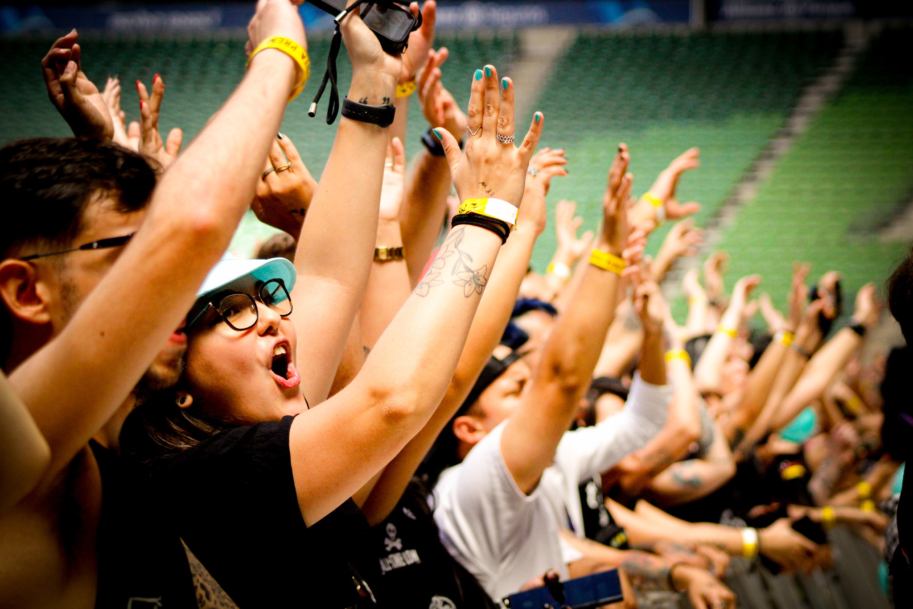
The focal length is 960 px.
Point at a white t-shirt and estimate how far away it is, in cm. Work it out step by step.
Position in the image: (533, 519)
Opposite edges: (454, 557), (670, 389)
Span in the image = sqrt((670 - 454)^2 + (557 - 389)^2) = 274 px
Physical span ≈ 44.2 cm
Distance = focal length * physical span / span in the image = 960 * 44.2 / 274 = 154.9 cm
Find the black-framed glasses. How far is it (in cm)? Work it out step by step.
Position in the image: (88, 246)
Opposite edges: (20, 259), (132, 238)
Span in the image = sqrt((132 - 20)^2 + (259 - 238)^2) = 114 px
Physical span ≈ 10.6 cm
Distance = focal length * physical span / span in the image = 960 * 10.6 / 114 = 89.3 cm
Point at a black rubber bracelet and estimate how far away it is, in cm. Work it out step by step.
Position in the image: (484, 224)
Opposite edges: (454, 217), (509, 231)
Span in the image = sqrt((509 - 454)^2 + (231 - 217)^2) = 57 px
Physical span ≈ 6.1 cm
Distance = focal length * physical span / span in the image = 960 * 6.1 / 57 = 102.7 cm
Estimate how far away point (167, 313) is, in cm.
79.6
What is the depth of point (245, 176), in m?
0.835
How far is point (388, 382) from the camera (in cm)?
91.1
